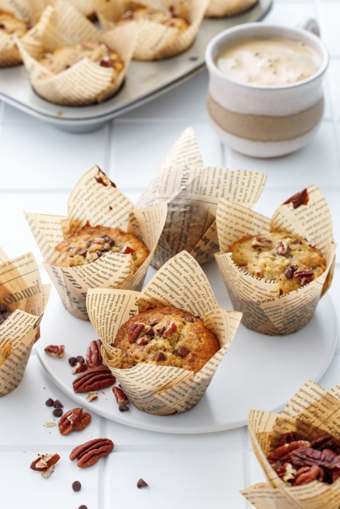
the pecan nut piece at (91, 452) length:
2.9 cm
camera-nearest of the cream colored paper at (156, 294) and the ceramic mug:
The cream colored paper
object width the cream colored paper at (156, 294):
10.1 cm
